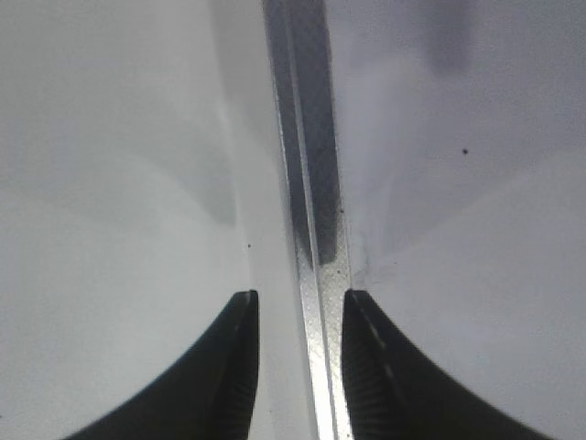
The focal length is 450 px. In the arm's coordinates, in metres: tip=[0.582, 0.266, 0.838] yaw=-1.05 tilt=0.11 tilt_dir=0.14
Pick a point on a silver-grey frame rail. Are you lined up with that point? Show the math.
Silver-grey frame rail: pixel (316, 276)
Where the gripper would land: (296, 275)
Offset right in the picture: about 0.007 m
Offset up in the picture: about 0.000 m
Picture right, in the arm's axes = (cos(yaw), sin(yaw)) = (cos(-1.05), sin(-1.05)) = (0.498, -0.867)
Picture up, in the arm's axes = (-sin(yaw), cos(yaw)) = (0.867, 0.498)
Move = offset right * picture right + offset up * picture up = 0.007 * (0.498, -0.867) + 0.000 * (0.867, 0.498) = (0.003, -0.006) m
Target = tip + move = (0.582, 0.266) + (0.003, -0.006) = (0.585, 0.260) m
Length of the move = sqrt(0.003^2 + (-0.006)^2) = 0.007 m
Lined up (within 0.02 m)? 0.007 < 0.02, so yes
